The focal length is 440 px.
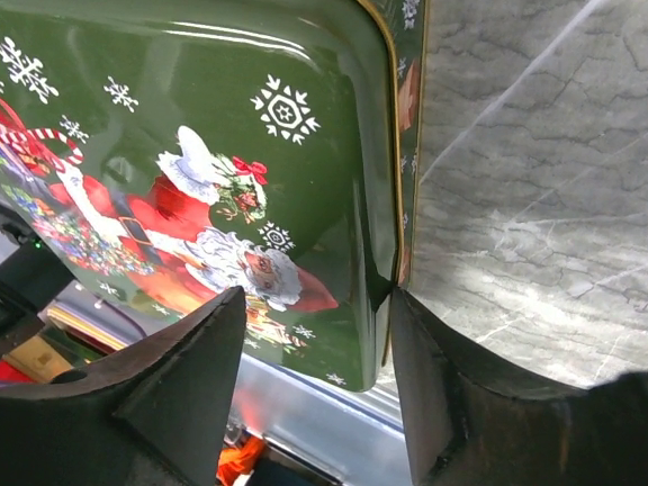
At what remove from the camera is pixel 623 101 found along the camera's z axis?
11.1 cm

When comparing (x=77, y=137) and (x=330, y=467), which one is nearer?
(x=77, y=137)

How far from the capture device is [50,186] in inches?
6.39

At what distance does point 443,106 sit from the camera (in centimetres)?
13.7

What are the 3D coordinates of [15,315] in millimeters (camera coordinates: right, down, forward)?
(-299, 70, 429)

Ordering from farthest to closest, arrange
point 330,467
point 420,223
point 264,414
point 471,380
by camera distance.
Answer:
point 330,467 > point 264,414 > point 420,223 > point 471,380

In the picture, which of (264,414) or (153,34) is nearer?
(153,34)

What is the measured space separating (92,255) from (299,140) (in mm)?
153

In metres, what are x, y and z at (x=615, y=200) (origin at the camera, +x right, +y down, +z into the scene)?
(0.089, -0.013, 0.131)

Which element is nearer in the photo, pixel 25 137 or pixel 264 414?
pixel 25 137

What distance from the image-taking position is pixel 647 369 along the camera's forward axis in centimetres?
17.9

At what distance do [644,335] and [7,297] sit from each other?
0.518 meters

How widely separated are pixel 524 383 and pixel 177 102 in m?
0.090

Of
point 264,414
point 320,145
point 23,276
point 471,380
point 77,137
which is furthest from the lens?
point 264,414

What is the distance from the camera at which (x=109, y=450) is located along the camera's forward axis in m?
0.061

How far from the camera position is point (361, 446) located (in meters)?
0.505

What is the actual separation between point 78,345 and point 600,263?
77.5cm

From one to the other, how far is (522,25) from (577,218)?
0.067m

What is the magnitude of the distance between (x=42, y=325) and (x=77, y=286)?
12.8cm

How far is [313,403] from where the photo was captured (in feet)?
1.530

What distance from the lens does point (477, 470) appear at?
0.201ft

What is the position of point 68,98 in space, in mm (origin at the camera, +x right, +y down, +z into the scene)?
(-67, -38, 116)

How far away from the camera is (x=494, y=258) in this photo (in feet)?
0.577
